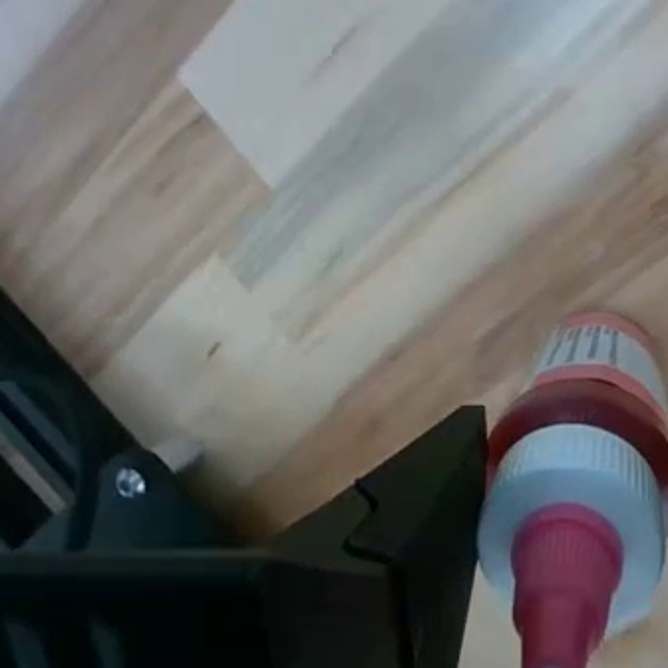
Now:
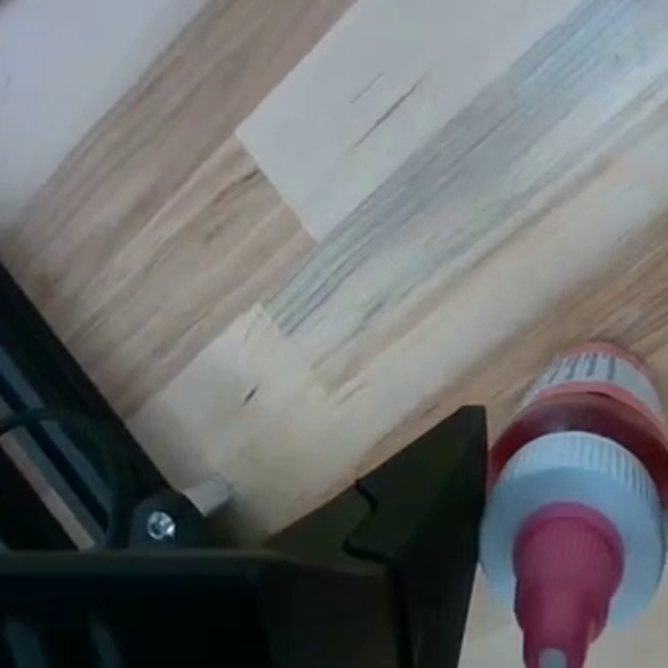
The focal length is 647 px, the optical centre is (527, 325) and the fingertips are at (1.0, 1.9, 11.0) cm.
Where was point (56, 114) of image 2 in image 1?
out of view
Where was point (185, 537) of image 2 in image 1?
[157, 494]
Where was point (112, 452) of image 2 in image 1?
[73, 410]
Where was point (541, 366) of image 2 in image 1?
[507, 309]
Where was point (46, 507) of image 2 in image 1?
[10, 467]
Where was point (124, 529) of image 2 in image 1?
[92, 488]
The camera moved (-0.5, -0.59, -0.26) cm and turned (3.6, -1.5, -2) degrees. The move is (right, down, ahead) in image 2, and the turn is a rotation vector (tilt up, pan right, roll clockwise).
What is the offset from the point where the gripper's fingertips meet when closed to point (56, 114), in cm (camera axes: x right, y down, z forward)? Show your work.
Same point in image 1: out of view, so can't triangulate
Depth by eye ≈ 21.5 cm
Right of the camera ≈ -15.9 cm
Down from the camera ≈ -7.1 cm
Offset = (right, down, depth) - fingertips = (-15.9, -7.1, 21.5) - (1.0, 1.9, 11.0) = (-16.9, -9.0, 10.5) cm
Between the fingers? no
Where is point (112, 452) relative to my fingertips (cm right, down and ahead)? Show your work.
Same point in image 1: (73, 410)
Lens distortion: small
With the camera's turn undone = (73, 410) rotated by (-3.6, 1.5, 2) degrees = (90, 434)
Disparity in x = 90 - 112 = -22 px
Pixels from centre = 90 - 527 = -437 px
Depth = (focal length · move right - pixels from centre · move ahead) / disparity = (647 · (-0.5) - (-437) · (-0.26)) / (-22) = (-323.5 - 113.62) / (-22) = -437.12 / (-22) = 19.9 cm
Right of the camera ≈ -12.9 cm
Down from the camera ≈ 4.0 cm
Offset = (right, down, depth) - fingertips = (-12.9, 4.0, 19.9) - (1.0, 1.9, 11.0) = (-13.9, 2.1, 8.9) cm
Between the fingers? no
